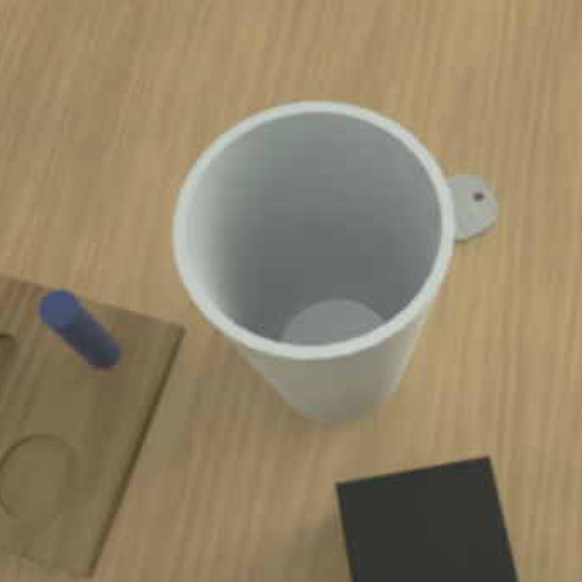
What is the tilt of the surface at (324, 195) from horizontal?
85°
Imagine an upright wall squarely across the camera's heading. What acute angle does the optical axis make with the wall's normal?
68°
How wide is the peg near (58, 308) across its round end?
1.2 cm
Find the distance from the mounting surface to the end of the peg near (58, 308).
4.8 cm
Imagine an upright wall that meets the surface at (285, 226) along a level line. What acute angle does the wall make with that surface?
5°
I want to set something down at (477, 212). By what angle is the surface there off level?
0°
